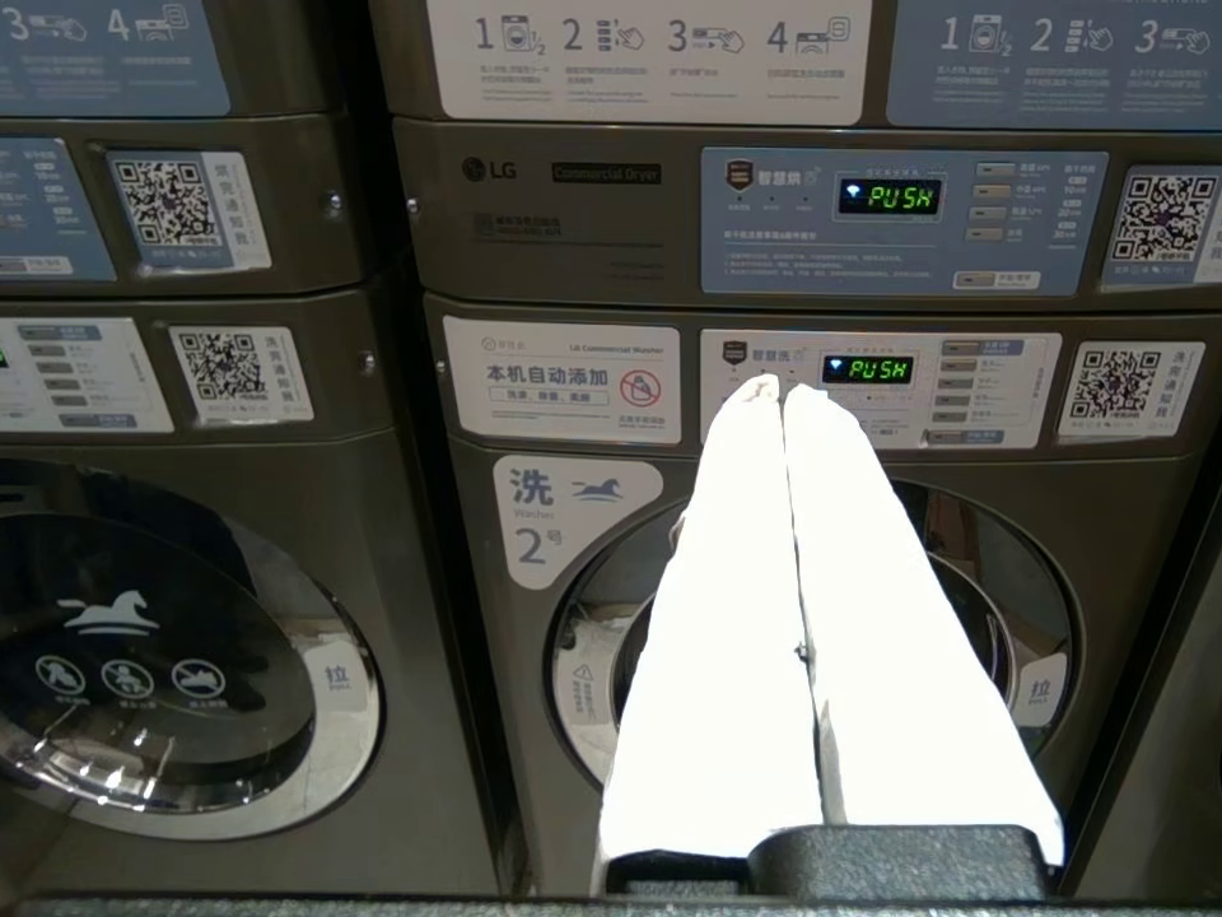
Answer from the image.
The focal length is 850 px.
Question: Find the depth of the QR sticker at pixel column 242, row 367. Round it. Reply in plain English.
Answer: It's 68 centimetres away.

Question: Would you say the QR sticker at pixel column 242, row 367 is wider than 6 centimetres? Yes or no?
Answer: Yes.

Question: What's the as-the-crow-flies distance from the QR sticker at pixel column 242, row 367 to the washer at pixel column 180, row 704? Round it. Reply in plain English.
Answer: It comes to 47 centimetres.

